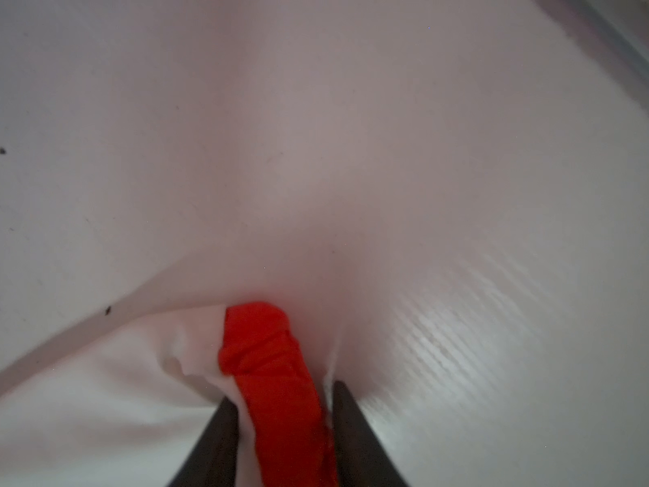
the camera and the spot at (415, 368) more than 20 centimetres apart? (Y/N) N
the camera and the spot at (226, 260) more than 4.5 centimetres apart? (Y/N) Y
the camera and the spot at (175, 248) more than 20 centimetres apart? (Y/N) N
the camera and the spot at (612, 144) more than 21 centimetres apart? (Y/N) N
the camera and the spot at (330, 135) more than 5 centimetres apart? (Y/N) Y
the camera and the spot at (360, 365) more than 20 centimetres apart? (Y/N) N
